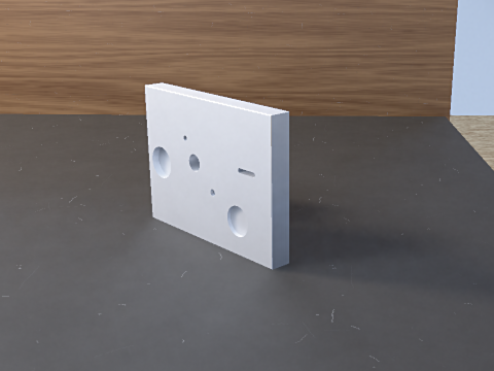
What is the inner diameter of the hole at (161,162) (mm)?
35
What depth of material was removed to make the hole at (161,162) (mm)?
8
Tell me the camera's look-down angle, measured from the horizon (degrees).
18
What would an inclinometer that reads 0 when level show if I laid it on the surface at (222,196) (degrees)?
90
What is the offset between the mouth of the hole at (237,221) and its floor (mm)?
4
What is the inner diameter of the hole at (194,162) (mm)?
18
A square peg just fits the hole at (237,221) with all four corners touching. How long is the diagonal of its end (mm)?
32
